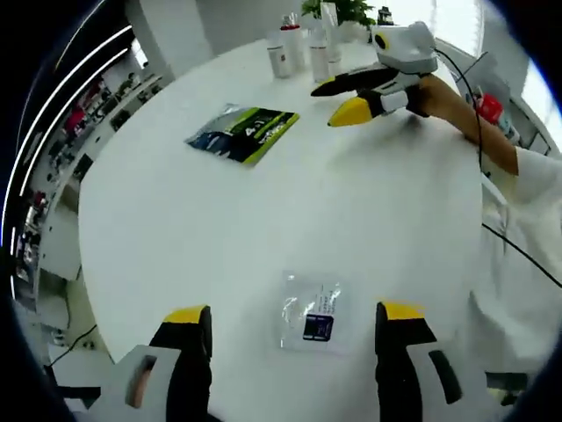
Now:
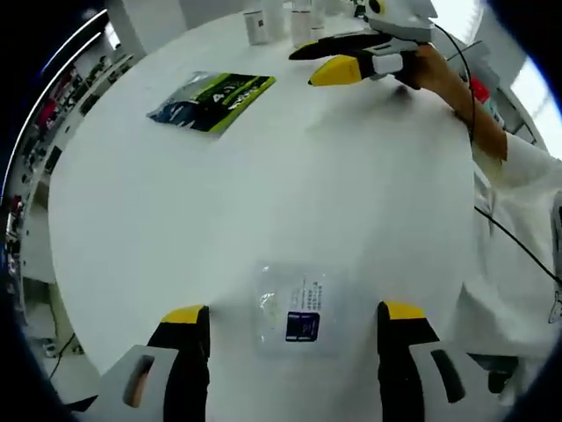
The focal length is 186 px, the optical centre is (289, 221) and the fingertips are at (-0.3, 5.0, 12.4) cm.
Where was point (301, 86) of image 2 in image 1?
[323, 122]
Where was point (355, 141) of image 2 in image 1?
[371, 172]
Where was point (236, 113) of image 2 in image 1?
[267, 147]
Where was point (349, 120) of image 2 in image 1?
[368, 152]
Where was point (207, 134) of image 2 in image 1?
[242, 165]
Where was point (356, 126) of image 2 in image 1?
[374, 156]
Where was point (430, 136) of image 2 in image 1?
[441, 161]
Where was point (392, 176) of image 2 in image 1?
[402, 201]
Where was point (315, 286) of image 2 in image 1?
[330, 293]
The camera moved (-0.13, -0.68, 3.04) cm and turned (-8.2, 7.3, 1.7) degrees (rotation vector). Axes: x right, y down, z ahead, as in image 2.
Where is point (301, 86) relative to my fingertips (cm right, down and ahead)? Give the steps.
Same point in image 1: (323, 122)
Lens distortion: too large to triangulate
Depth ≈ 17.9 cm
Right of the camera ≈ 1.5 cm
Down from the camera ≈ -16.1 cm
Offset = (right, down, depth) - fingertips = (1.5, -16.1, 17.9) - (-0.3, 5.0, 12.4) = (1.8, -21.1, 5.5) cm
Is that point where the fingertips would close? no
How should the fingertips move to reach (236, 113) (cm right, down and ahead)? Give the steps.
Same point in image 1: (267, 147)
Lens distortion: too large to triangulate
Depth ≈ 16.6 cm
Right of the camera ≈ -5.5 cm
Down from the camera ≈ -11.3 cm
Offset = (right, down, depth) - fingertips = (-5.5, -11.3, 16.6) - (-0.3, 5.0, 12.4) = (-5.2, -16.3, 4.2) cm
Is that point where the fingertips would close? no
